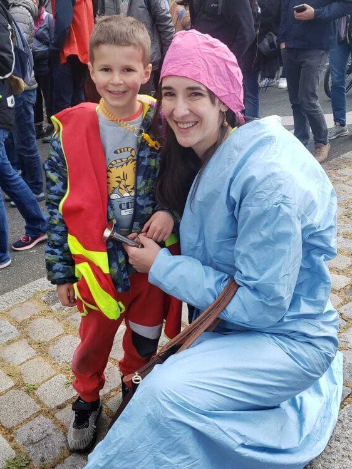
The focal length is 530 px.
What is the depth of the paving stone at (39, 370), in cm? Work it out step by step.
Edge pixels: (22, 379), (50, 365)
Physical size ≈ 15.5 cm
Size in pixels = √((50 - 22)² + (379 - 365)²) = 31 px
Distance from the camera = focal length · physical size / size in pixels = 530 · 15.5 / 31 = 265.0 cm
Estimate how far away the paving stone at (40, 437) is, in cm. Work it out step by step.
Edge pixels: (27, 423), (56, 458)
Physical size ≈ 19.3 cm
Size in pixels = √((56 - 27)² + (458 - 423)²) = 45 px
Distance from the camera = focal length · physical size / size in pixels = 530 · 19.3 / 45 = 227.3 cm
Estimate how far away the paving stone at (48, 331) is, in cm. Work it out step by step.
Edge pixels: (28, 330), (63, 330)
Physical size ≈ 19.4 cm
Size in pixels = 63 - 28 = 35 px
Distance from the camera = focal length · physical size / size in pixels = 530 · 19.4 / 35 = 293.8 cm
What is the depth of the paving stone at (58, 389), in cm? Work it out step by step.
Edge pixels: (39, 399), (70, 381)
Physical size ≈ 16.6 cm
Size in pixels = √((70 - 39)² + (399 - 381)²) = 36 px
Distance from the camera = focal length · physical size / size in pixels = 530 · 16.6 / 36 = 244.4 cm
